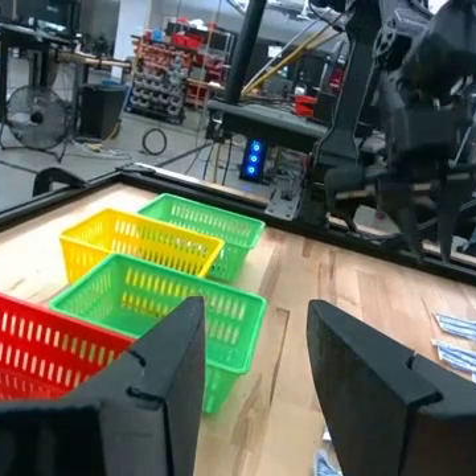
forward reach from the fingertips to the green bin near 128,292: 0.29 meters.
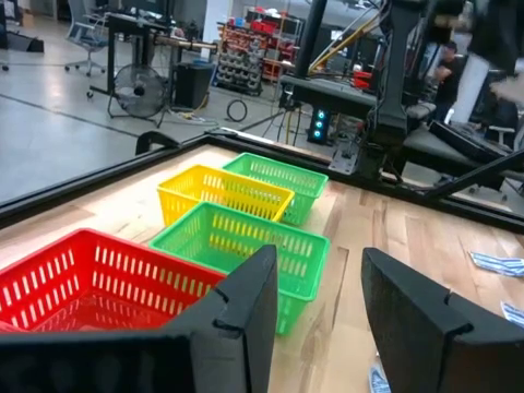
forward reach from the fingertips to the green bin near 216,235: 0.29 meters.
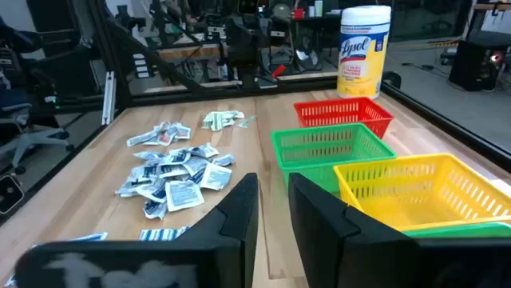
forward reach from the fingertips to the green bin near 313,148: 0.31 meters.
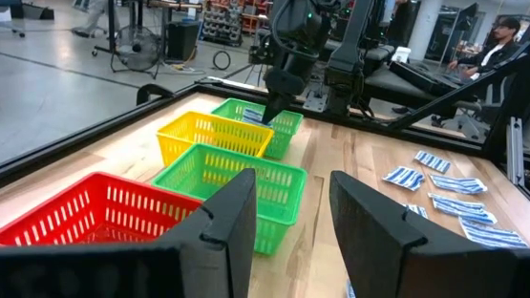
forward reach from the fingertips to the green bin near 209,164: 0.29 meters.
